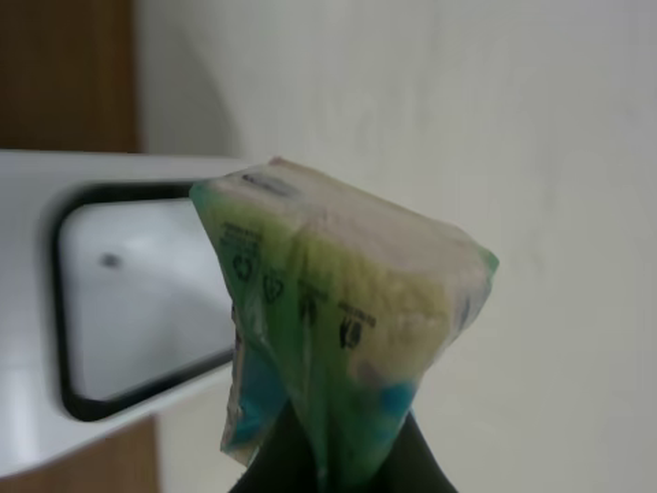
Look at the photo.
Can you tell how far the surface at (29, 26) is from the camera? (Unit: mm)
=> It's about 173 millimetres away.
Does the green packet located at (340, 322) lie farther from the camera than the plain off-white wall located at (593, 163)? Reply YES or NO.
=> NO
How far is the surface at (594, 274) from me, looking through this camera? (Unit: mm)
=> 194 millimetres.
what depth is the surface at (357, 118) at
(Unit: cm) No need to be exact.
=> Its depth is about 21 centimetres.
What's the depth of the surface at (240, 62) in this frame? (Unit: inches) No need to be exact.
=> It's about 9 inches away.
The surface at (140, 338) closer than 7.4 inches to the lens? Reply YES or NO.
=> YES
